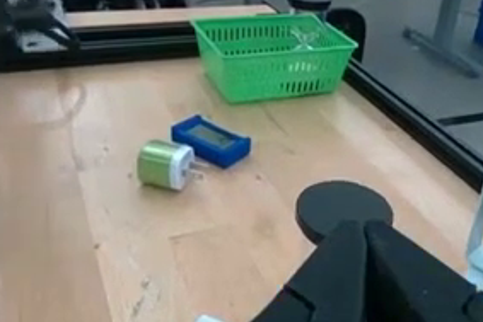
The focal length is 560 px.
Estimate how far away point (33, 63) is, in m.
0.583
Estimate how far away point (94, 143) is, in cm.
47.2
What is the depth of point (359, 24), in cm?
72.1
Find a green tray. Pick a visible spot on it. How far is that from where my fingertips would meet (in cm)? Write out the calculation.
Where the fingertips would meet: pixel (361, 241), depth: about 10.9 cm
Green tray: pixel (275, 57), depth: about 54.8 cm
Ahead = object depth - fingertip depth = 54.8 - 10.9 = 43.9 cm
Right of the fingertips: about -4.2 cm
Down from the fingertips: about -10.8 cm
Distance = sqrt(ahead^2 + right^2 + down^2) = sqrt(43.9^2 + (-4.2)^2 + (-10.8)^2) = 45.4 cm
